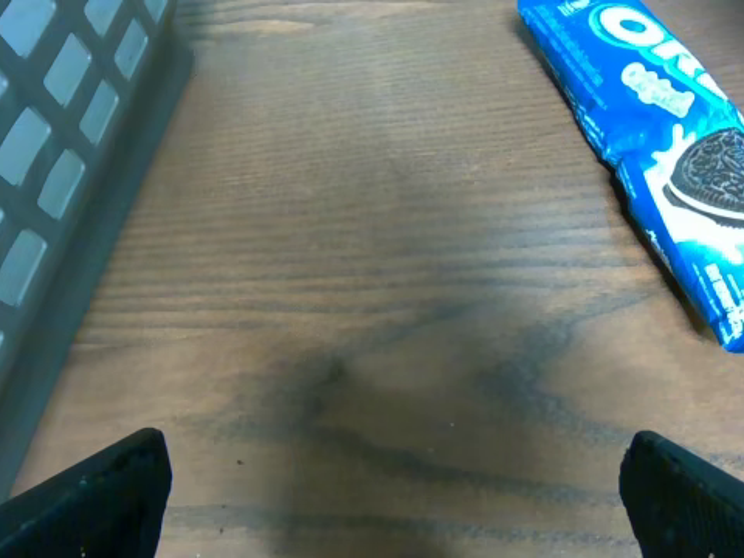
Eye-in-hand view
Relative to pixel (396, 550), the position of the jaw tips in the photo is higher.
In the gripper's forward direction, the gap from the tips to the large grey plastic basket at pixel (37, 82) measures 4 inches.
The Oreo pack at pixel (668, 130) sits 7 inches from the gripper's fingertips.
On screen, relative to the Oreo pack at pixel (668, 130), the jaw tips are lower.
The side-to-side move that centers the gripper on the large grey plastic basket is 5 inches left.
